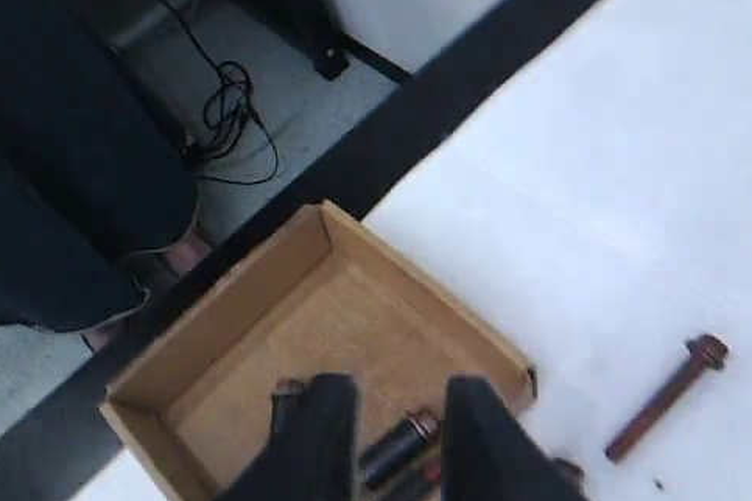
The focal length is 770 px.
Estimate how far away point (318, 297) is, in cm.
43.0
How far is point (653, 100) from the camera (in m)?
0.449
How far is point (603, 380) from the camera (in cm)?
37.0
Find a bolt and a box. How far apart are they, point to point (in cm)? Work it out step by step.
Bolt: at (667, 397), depth ≈ 34.9 cm
Box: at (267, 335), depth ≈ 42.5 cm
Gap across the image ≈ 19.4 cm
Depth gap = 42.5 − 34.9 = 7.6 cm
Straight-line distance = √(gap across the image² + depth gap²) = √(19.4² + 7.6²) = 20.8 cm
